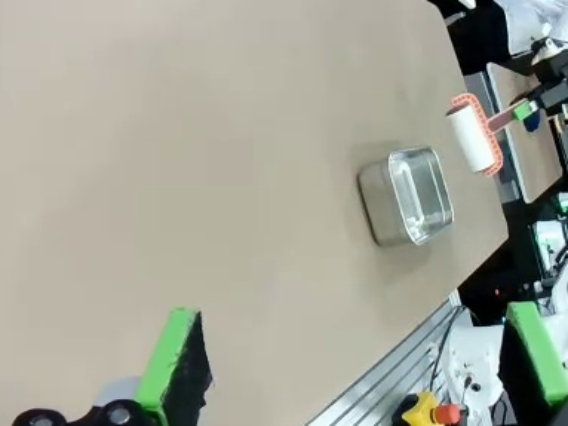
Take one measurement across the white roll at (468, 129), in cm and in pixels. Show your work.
True span ≈ 10.1 cm
Edges: (459, 108), (485, 168)
Span in pixels = √((485 - 459)² + (168 - 108)²) = 65 px
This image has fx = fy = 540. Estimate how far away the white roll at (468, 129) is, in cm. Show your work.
Distance = focal length × true span / span in pixels = 540 × 10.1 / 65 = 83.9 cm
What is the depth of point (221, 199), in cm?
48.7
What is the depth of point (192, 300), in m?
0.421
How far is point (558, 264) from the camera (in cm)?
215.6
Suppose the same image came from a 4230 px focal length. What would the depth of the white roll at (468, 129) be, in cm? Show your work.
Distance = focal length × true span / span in pixels = 4230 × 10.1 / 65 = 657.3 cm
